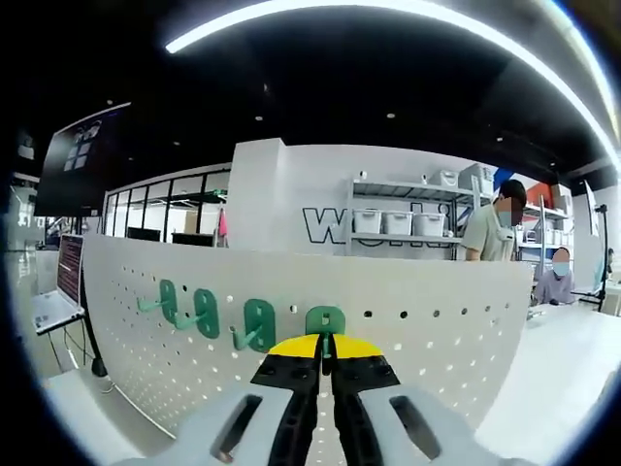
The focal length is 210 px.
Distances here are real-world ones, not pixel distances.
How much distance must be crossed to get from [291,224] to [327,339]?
2568 millimetres

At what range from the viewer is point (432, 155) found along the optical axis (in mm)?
2431

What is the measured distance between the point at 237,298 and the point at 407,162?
2.85 m

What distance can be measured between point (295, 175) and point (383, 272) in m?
2.75

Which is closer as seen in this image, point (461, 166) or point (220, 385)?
point (220, 385)

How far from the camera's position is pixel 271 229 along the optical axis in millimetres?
2513

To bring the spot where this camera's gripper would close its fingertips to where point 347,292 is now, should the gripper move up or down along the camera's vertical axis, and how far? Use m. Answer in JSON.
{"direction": "up", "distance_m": 0.019}

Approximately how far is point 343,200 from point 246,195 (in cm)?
127.5

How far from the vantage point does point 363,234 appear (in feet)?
6.64

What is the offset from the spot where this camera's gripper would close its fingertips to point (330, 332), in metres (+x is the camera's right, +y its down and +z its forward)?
(-0.005, 0.007, -0.001)

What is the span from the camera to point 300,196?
8.731 feet

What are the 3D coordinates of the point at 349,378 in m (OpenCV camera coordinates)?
(0.012, 0.055, 0.067)

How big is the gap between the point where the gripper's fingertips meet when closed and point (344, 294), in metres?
0.02

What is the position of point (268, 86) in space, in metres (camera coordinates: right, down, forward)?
(-0.586, -1.703, 1.795)

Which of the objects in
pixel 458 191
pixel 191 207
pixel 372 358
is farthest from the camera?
pixel 191 207

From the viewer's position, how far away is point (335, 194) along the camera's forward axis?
8.509 ft

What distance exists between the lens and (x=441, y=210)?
2.46 meters

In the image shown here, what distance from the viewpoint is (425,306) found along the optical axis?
0.13m

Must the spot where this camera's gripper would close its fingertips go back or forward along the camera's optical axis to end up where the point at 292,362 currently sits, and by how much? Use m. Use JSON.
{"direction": "back", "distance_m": 0.054}

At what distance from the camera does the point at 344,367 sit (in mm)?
75

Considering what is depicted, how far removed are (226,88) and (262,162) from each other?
1145 millimetres

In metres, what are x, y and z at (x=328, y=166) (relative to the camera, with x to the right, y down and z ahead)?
(0.108, -0.965, 2.641)

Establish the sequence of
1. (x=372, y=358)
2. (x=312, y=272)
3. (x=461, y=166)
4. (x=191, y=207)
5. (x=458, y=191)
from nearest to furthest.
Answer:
(x=372, y=358), (x=312, y=272), (x=458, y=191), (x=461, y=166), (x=191, y=207)

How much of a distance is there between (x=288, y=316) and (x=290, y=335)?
0.58 inches

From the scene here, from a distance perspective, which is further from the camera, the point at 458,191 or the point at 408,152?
the point at 408,152

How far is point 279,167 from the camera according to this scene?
260.8cm
